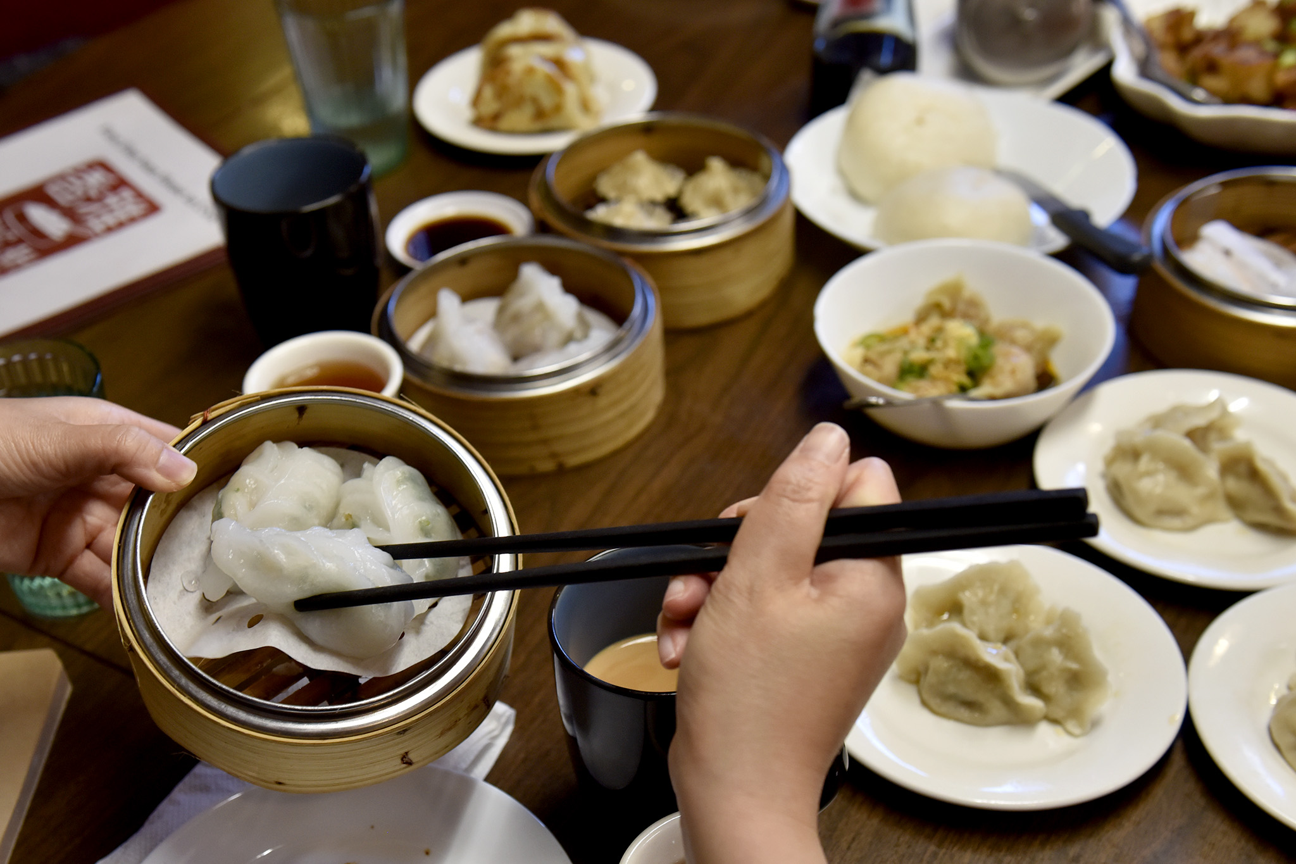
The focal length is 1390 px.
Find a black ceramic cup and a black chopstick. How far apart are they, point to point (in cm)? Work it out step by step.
Black ceramic cup: at (612, 710), depth ~ 41.1 cm
Black chopstick: at (708, 559), depth ~ 38.2 cm
Gap across the image ~ 5.4 cm
Depth gap = 41.1 - 38.2 = 2.9 cm
Distance = sqrt(gap across the image**2 + depth gap**2) = sqrt(5.4**2 + 2.9**2) = 6.1 cm
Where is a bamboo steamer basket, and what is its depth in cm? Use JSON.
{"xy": [327, 702], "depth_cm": 42.9}
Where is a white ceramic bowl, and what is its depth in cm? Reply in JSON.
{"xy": [1006, 297], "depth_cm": 65.5}
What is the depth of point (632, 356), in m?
0.60
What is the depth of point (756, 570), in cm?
36.5
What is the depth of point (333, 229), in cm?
62.0
